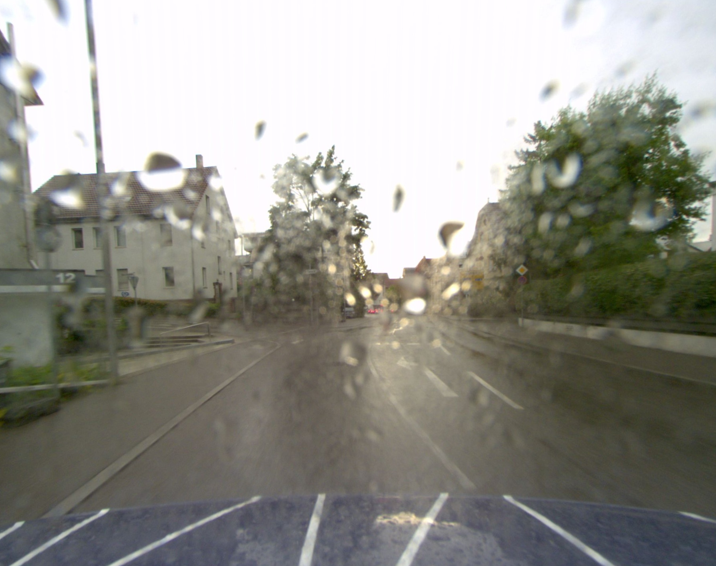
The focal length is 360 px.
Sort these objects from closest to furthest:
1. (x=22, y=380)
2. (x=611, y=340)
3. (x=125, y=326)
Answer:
(x=22, y=380) < (x=611, y=340) < (x=125, y=326)

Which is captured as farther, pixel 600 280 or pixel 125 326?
pixel 125 326

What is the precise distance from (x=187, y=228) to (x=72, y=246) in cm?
900

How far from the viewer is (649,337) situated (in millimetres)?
11096

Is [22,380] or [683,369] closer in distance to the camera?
[22,380]

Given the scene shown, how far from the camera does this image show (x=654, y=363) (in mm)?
9967

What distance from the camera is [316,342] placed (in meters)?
16.3

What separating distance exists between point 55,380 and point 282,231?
24.4 meters

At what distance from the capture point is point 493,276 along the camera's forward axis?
4402cm

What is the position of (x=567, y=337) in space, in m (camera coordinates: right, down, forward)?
(8.16, 2.20, 15.13)

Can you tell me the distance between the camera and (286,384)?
767cm

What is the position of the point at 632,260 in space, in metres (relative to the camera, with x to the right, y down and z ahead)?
(10.11, -0.75, 14.80)

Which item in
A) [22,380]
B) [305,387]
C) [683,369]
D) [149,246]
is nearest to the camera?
[22,380]

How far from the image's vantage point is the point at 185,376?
27.0ft

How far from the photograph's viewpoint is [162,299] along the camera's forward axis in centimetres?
2625

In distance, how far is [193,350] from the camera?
1343 centimetres

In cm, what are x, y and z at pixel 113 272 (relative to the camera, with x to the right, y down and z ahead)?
(-1873, -83, 2594)

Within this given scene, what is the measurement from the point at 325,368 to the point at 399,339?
876 centimetres

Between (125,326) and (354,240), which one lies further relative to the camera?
(354,240)

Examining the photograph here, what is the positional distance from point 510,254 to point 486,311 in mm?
8019

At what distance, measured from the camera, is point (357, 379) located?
8.42m

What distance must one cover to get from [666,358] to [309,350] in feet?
34.2

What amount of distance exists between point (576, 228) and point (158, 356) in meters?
17.6
